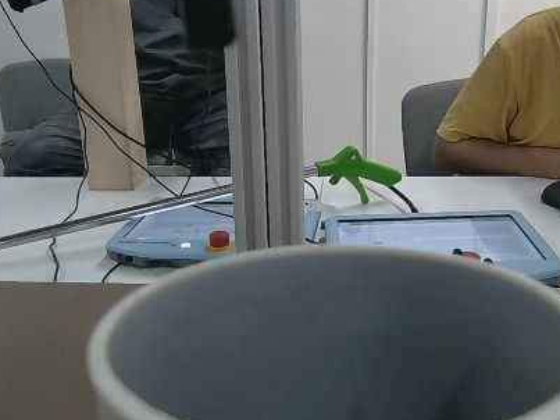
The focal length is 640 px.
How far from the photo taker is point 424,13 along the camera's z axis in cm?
232.5

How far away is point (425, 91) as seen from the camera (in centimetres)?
157.2

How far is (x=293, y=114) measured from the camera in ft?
1.77

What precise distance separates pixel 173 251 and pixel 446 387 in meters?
0.78

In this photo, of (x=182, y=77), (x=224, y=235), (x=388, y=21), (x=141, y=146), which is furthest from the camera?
(x=388, y=21)

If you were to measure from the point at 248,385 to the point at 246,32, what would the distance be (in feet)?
1.38

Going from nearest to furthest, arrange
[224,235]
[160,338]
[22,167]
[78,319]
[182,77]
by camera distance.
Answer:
[160,338], [78,319], [224,235], [22,167], [182,77]

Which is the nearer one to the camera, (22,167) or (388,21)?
(22,167)

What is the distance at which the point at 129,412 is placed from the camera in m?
0.10

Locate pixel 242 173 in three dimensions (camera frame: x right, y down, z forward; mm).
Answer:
(-33, -32, 558)

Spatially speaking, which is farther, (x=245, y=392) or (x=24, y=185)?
(x=24, y=185)

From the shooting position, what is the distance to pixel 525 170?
4.073ft

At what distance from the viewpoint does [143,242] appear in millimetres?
929

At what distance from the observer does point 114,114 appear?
1222 millimetres

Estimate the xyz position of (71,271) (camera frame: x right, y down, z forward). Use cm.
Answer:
(-29.6, 8.8, 91.4)

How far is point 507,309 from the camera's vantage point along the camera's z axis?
128 mm

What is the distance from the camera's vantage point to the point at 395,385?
0.15m

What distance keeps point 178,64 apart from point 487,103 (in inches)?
28.98

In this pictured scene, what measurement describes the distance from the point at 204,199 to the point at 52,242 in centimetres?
25.0

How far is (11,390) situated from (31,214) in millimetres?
716

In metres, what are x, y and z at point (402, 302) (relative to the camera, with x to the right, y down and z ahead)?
(0.027, 0.020, 0.141)

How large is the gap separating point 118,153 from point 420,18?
148.9cm

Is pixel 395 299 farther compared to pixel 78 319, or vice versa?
pixel 78 319
